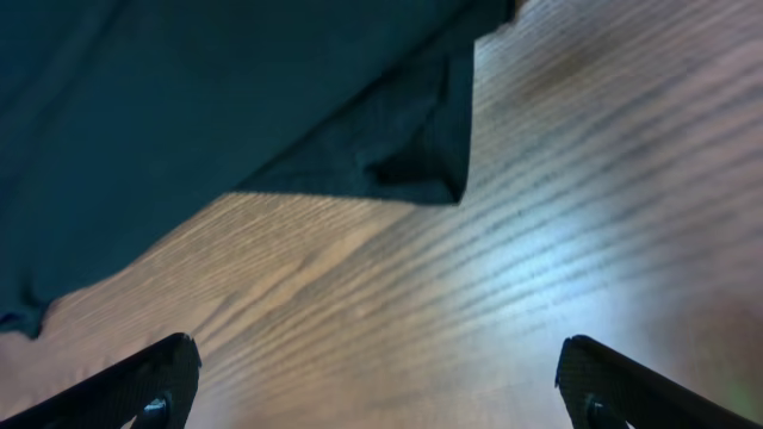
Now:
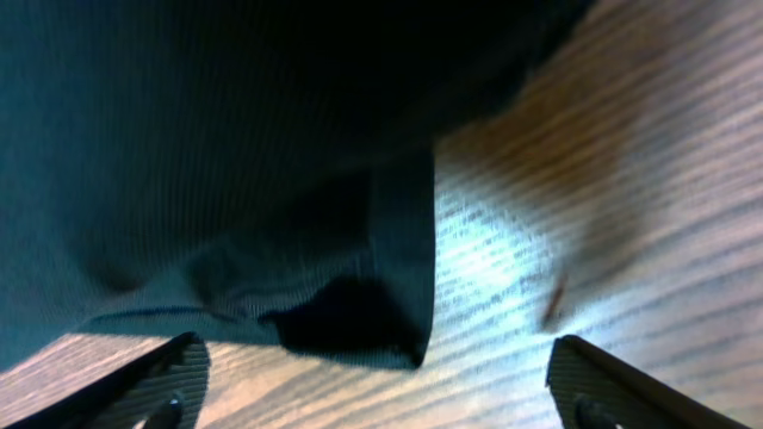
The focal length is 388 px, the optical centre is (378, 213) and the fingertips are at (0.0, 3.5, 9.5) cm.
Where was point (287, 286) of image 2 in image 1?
[387, 134]
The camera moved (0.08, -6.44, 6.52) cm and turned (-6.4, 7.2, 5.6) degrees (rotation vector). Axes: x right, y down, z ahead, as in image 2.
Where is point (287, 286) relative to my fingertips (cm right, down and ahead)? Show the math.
In image 1: (387, 134)
Lens distortion: small
With the camera's turn undone = (387, 134) rotated by (6.4, -7.2, -5.6) degrees = (327, 89)
Shift in y = 89 − 286 = -197 px
Pixels from centre = 89 − 213 = -124 px
Depth = (focal length × move down − pixels from centre × move ahead) / shift = (388 × (-6.44) − (-124) × 6.52) / (-197) = (-2498.72 − (-808.48)) / (-197) = -1690.24 / (-197) = 8.6 cm
Right of the camera = (x − centre x) × depth / focal length = (287 − 378) × 8.6 / 388 = -2.0 cm
Down from the camera = (y − centre y) × depth / focal length = (286 − 213) × 8.6 / 388 = 1.6 cm
From the fingertips = (right, down, depth) − fingertips = (-2.0, 1.6, 8.6) − (0.0, 3.5, 9.5) = (-2.0, -1.9, -0.9) cm
Is that point where the fingertips would close? no
